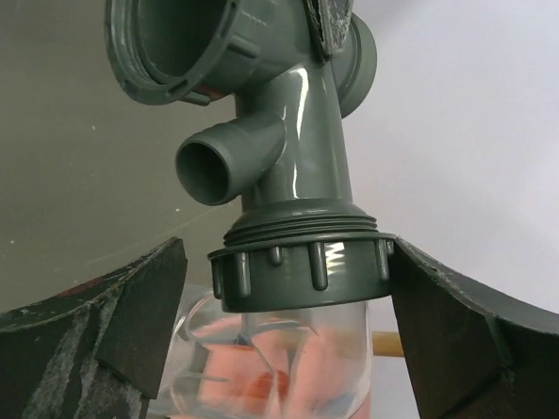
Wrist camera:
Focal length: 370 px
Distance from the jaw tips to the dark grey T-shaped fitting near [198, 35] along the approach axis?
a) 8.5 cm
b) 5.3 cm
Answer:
b
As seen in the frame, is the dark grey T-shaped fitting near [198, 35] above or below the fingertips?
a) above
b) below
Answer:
a
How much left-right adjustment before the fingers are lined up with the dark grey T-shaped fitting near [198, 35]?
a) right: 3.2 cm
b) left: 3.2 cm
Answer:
b
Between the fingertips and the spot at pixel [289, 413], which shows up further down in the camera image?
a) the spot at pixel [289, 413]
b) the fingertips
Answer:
a
